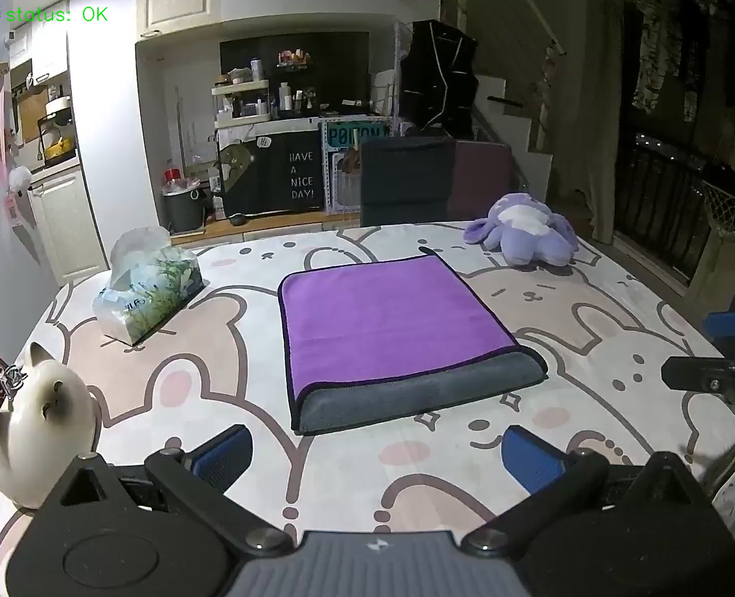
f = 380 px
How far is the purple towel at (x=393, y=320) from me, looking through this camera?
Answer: It's 51.7 cm away.
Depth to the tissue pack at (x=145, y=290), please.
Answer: 48.2 cm or so.
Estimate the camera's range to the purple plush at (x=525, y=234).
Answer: Depth: 65.0 cm.
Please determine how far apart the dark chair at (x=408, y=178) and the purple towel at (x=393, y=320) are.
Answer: roughly 100.1 cm
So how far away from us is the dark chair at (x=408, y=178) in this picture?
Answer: Estimated at 138.5 cm.
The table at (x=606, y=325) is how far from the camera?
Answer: Around 51.7 cm.
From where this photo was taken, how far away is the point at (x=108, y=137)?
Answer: 164.2 cm or so.
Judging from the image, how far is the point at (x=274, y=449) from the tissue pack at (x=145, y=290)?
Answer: approx 31.5 cm
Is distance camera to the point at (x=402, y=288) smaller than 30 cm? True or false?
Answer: False
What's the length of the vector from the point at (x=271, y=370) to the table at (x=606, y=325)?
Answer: It comes to 50.4 cm.
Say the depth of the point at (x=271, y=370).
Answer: It's roughly 43.8 cm from the lens.
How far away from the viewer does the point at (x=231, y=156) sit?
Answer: Estimated at 203.3 cm.
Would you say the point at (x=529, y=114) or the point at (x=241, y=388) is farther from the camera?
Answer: The point at (x=529, y=114).
